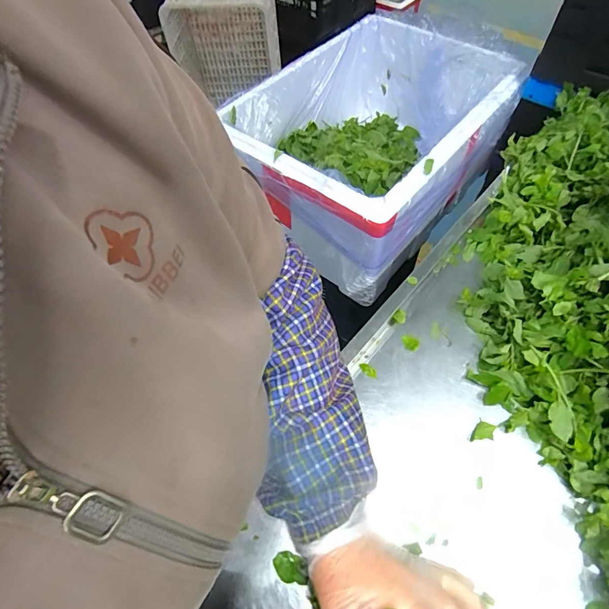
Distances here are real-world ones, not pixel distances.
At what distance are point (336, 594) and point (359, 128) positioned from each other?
0.855m

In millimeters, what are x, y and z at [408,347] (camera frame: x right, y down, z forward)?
(129, 52, 487)

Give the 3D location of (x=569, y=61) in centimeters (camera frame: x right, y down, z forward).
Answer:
(44.9, -41.2, 64.1)

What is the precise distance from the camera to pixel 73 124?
0.550 feet

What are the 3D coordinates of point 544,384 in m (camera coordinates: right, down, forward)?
(0.260, 0.086, 0.424)

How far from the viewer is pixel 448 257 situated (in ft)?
1.811

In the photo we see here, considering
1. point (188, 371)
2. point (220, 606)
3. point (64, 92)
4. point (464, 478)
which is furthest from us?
point (464, 478)

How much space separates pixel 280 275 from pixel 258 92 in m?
0.546

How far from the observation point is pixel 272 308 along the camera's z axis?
0.327 metres

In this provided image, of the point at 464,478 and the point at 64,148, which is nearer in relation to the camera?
the point at 64,148

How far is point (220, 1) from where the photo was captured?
1.761 metres

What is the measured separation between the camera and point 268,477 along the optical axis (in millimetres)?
364

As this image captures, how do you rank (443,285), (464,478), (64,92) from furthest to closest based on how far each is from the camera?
1. (443,285)
2. (464,478)
3. (64,92)

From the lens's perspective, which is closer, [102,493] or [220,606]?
[102,493]

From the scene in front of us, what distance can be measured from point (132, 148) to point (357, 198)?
42.4 centimetres

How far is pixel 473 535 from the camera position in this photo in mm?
401

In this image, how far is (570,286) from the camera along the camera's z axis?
43.4cm

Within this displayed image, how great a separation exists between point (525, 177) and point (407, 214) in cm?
19.0

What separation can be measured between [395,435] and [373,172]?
1.697 ft

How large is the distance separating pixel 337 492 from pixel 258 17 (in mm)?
2011

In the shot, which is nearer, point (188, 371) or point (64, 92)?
point (64, 92)

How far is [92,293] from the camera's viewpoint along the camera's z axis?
158 millimetres

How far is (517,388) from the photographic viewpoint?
1.459 ft
